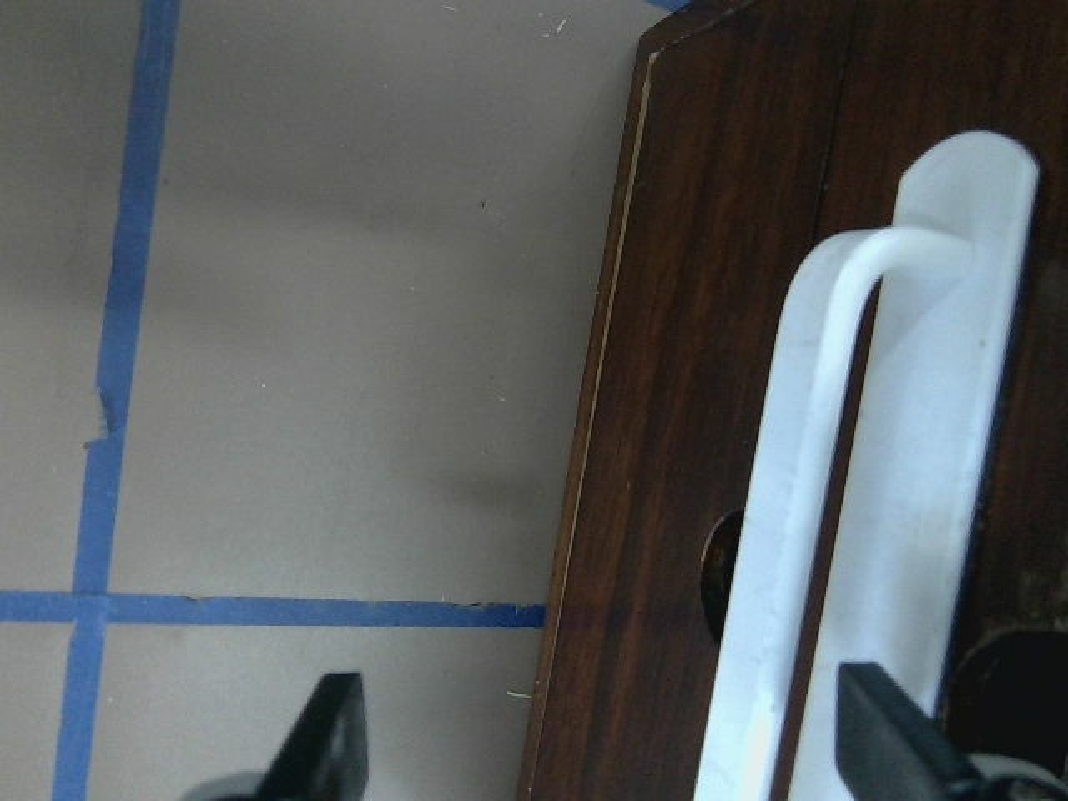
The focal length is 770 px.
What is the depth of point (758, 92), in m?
0.217
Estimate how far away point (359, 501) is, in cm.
27.4
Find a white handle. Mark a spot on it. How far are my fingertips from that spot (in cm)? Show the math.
Where the fingertips would meet: at (595, 685), depth ≈ 16.0 cm
White handle: at (947, 259), depth ≈ 13.9 cm
Ahead = object depth − fingertip depth = 13.9 − 16.0 = -2.1 cm
Right of the fingertips ≈ 6.2 cm
Down from the fingertips ≈ -8.5 cm
Distance = √(ahead² + right² + down²) = √((-2.1)² + 6.2² + (-8.5)²) = 10.7 cm
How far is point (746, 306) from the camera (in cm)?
21.1
